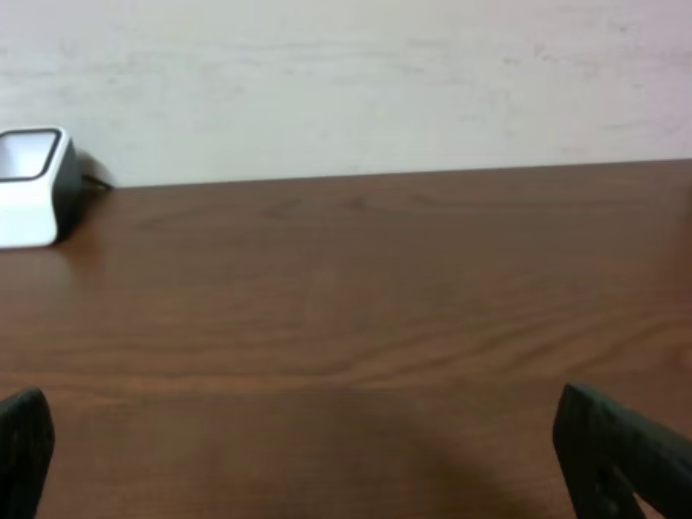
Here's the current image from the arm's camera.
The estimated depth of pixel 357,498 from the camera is 25 centimeters.
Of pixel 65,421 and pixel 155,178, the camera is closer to pixel 65,421.
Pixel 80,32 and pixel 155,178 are 17 centimeters apart.
